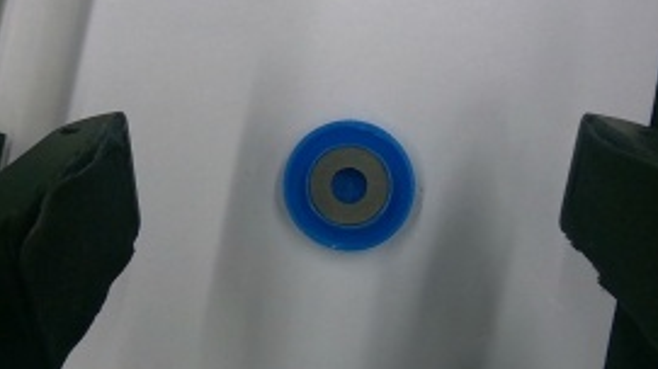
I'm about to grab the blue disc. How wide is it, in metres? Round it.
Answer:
Roughly 0.03 m.
